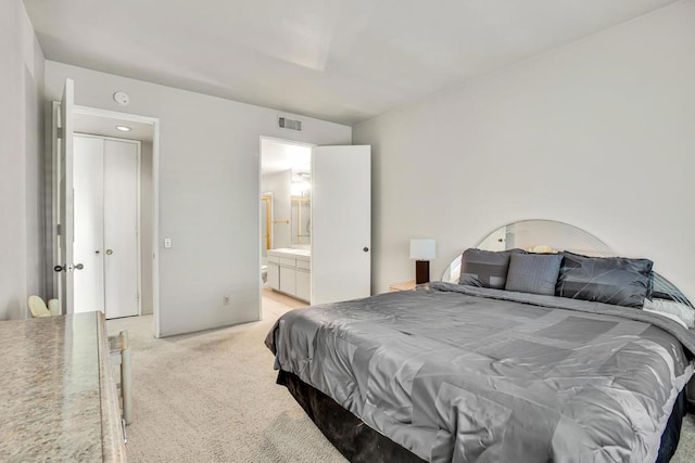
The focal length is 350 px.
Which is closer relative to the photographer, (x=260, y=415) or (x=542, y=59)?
(x=260, y=415)

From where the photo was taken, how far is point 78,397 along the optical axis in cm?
77

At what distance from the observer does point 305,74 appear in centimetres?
344

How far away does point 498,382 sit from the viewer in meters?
1.26

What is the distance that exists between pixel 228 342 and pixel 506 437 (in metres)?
3.09

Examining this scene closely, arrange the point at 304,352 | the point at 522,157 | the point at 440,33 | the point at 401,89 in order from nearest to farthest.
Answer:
the point at 304,352 < the point at 440,33 < the point at 522,157 < the point at 401,89

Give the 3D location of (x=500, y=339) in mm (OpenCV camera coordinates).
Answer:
(744, 530, 1718)

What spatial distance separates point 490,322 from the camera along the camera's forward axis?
6.62ft

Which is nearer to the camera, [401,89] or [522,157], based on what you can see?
[522,157]

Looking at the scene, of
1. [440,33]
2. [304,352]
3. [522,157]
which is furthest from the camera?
[522,157]

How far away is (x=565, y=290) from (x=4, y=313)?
3.39 metres

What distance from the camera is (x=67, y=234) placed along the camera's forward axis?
7.63 feet

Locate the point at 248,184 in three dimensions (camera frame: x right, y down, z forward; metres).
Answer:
(-1.22, -0.57, 4.31)

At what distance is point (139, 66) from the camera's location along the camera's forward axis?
129 inches

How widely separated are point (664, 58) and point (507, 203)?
1.48 metres

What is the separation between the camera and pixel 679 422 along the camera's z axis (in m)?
1.94

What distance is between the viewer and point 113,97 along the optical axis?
3.46 m

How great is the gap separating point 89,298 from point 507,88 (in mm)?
5412

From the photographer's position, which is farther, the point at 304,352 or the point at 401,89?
the point at 401,89

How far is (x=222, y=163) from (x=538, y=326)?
11.7 feet

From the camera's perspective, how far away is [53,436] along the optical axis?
624mm

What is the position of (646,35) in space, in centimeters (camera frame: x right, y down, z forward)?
(217, -142, 255)

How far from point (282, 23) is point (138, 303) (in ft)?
13.5
